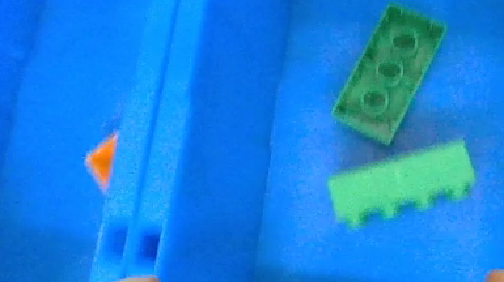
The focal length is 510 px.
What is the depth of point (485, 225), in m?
0.246
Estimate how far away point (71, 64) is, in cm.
29.5
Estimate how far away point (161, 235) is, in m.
0.156
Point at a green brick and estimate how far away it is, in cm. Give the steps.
Pixel: (373, 102)
Endpoints: (359, 131), (418, 13)
Span in the image = √((418 - 359)² + (131 - 13)²) = 132 px
Actual span ≈ 6.7 cm
Depth = focal length × actual span / span in the image = 510 × 6.7 / 132 = 25.9 cm
